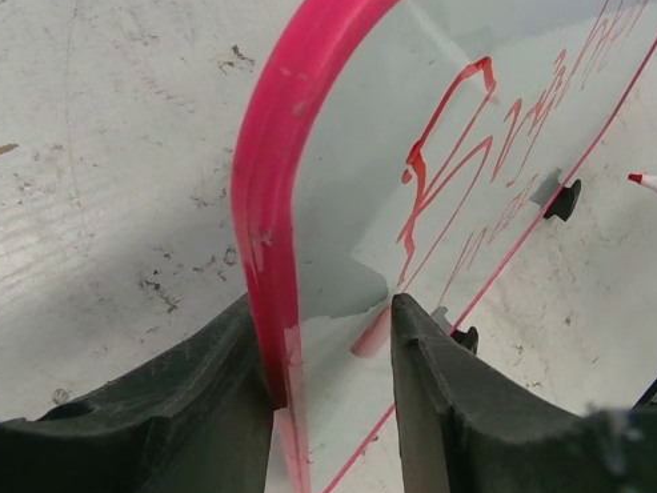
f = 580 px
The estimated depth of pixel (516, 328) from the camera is 0.391 metres.
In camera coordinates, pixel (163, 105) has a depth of 0.285 metres.
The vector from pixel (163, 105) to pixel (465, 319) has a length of 0.222 metres.
